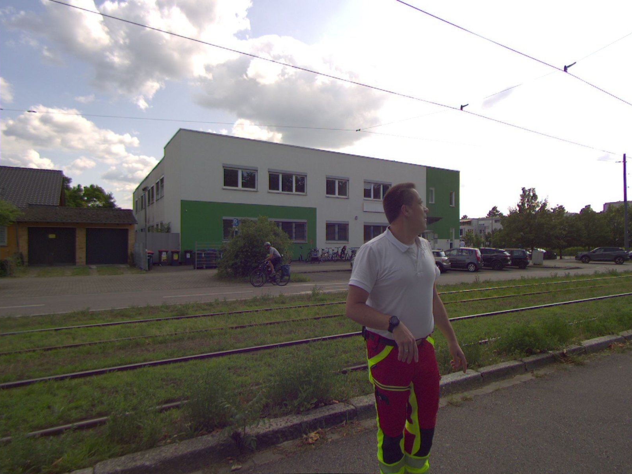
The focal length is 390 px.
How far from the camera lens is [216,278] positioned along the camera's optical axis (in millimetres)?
17983

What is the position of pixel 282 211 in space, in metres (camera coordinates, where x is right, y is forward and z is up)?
(-2.72, 31.56, 1.96)

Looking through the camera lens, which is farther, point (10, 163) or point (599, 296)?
point (10, 163)

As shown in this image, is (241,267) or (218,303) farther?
(241,267)

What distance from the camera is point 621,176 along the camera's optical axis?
41321 millimetres

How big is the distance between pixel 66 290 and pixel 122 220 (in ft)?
43.1

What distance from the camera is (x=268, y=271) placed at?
51.9 ft

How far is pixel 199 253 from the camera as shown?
24.1 m

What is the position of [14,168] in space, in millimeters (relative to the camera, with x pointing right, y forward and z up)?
(-23772, 31422, 5180)

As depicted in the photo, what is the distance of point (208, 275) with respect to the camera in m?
19.1

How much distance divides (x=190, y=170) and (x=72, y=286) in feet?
48.4

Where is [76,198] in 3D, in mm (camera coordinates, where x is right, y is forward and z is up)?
(-24722, 40841, 3858)

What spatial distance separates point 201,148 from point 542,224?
35527 millimetres

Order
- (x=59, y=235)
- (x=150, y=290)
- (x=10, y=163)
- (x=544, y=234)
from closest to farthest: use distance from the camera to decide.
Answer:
1. (x=150, y=290)
2. (x=59, y=235)
3. (x=10, y=163)
4. (x=544, y=234)

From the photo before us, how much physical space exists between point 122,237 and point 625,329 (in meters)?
26.7

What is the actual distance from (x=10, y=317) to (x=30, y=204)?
897 inches

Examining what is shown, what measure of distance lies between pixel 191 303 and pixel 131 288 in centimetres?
626

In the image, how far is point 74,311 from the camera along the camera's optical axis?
811 centimetres

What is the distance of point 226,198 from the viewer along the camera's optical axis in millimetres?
29245

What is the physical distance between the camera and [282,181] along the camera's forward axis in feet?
125

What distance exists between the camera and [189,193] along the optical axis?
2786 cm

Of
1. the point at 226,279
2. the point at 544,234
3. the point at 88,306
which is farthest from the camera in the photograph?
the point at 544,234
